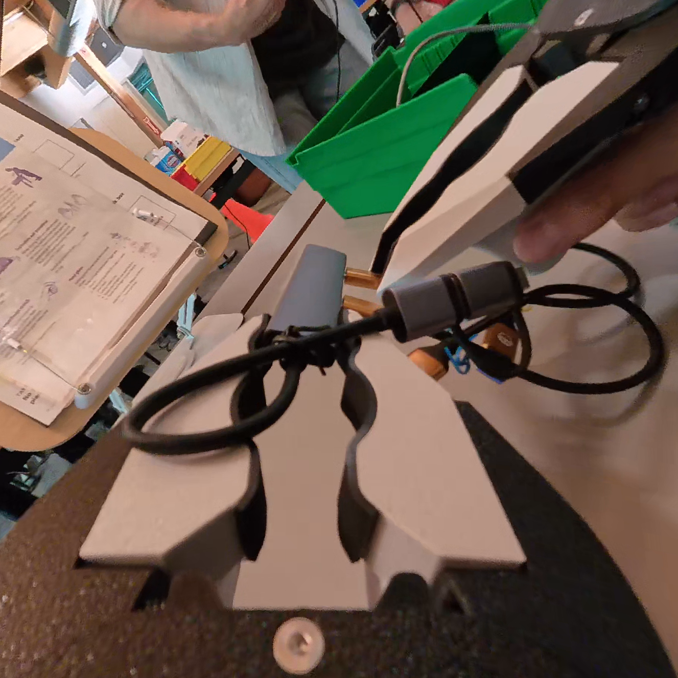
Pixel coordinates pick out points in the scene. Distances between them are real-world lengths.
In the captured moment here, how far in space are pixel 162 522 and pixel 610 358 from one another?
0.689 feet

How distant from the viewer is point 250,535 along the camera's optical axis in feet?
0.23

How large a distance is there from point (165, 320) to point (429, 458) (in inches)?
15.99

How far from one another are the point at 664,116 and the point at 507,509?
145mm

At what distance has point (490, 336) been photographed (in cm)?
15.8

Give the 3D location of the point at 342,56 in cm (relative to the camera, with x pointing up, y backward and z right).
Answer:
(66.7, -103.5, -0.2)

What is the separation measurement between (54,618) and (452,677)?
2.03 inches

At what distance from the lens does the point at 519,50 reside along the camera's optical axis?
0.19 m

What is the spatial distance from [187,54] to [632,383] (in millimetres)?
1020

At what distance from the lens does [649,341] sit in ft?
0.66

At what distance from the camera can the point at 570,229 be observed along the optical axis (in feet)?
0.53

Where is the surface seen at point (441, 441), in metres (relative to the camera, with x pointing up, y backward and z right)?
(-0.022, -0.086, 0.020)

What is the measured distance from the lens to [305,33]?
965 mm

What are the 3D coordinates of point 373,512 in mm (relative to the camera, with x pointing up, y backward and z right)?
(-30, -69, 5)

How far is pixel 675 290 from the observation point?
0.692 ft

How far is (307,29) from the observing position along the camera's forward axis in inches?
37.86

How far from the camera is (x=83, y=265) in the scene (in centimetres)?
41.8
